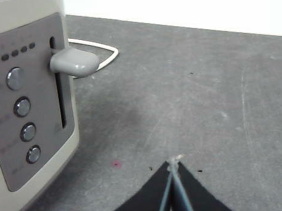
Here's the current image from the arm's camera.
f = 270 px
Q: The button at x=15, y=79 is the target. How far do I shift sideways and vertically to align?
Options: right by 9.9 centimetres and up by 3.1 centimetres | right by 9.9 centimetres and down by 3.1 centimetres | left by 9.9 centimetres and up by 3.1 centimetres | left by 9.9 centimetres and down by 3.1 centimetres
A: left by 9.9 centimetres and up by 3.1 centimetres
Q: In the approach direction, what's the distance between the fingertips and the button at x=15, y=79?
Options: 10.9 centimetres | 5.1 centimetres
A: 5.1 centimetres
